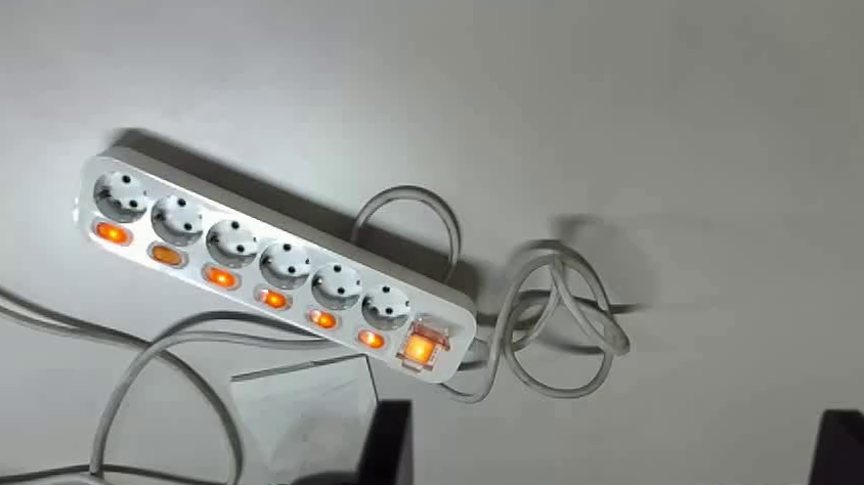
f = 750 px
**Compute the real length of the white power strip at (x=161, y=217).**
12 inches

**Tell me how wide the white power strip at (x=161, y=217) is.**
3 inches

